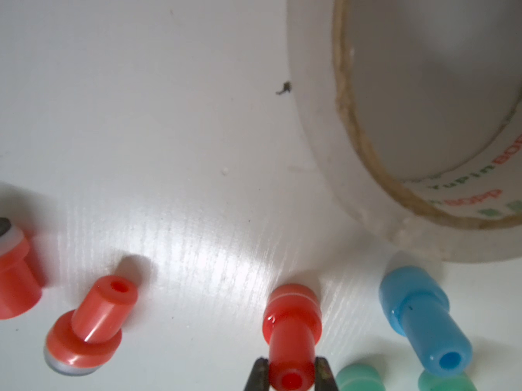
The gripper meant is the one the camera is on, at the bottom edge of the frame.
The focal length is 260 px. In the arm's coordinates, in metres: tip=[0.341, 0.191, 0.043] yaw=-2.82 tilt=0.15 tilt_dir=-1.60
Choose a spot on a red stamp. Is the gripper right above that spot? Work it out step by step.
Red stamp: pixel (292, 322)
Going straight down, the gripper lands at: (293, 376)
Offset right in the picture ≈ 0.000 m
Offset up in the picture ≈ 0.014 m
Picture right, in the arm's axes = (cos(yaw), sin(yaw)) = (cos(-2.82), sin(-2.82)) = (-0.949, -0.316)
Picture up, in the arm's axes = (-sin(yaw), cos(yaw)) = (0.316, -0.949)
Move = offset right × picture right + offset up × picture up = 0.000 × (-0.949, -0.316) + 0.014 × (0.316, -0.949) = (0.004, -0.013) m
Goal = tip + move = (0.341, 0.191) + (0.004, -0.013) = (0.345, 0.178) m
Length of the move = √(0.004² + (-0.013)²) = 0.014 m
Lined up (within 0.02 m)? 0.014 < 0.02, so yes
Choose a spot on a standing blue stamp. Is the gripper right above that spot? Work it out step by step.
Standing blue stamp: pixel (423, 319)
Going straight down, the gripper lands at: (293, 376)
Offset right in the picture ≈ 0.051 m
Offset up in the picture ≈ 0.015 m
Picture right, in the arm's axes = (cos(yaw), sin(yaw)) = (cos(-2.82), sin(-2.82)) = (-0.949, -0.316)
Picture up, in the arm's axes = (-sin(yaw), cos(yaw)) = (0.316, -0.949)
Move = offset right × picture right + offset up × picture up = 0.051 × (-0.949, -0.316) + 0.015 × (0.316, -0.949) = (-0.044, -0.030) m
Goal = tip + move = (0.341, 0.191) + (-0.044, -0.030) = (0.297, 0.161) m
Length of the move = √((-0.044)² + (-0.030)²) = 0.053 m
Lined up (within 0.02 m)? 0.053 ≥ 0.02, so no
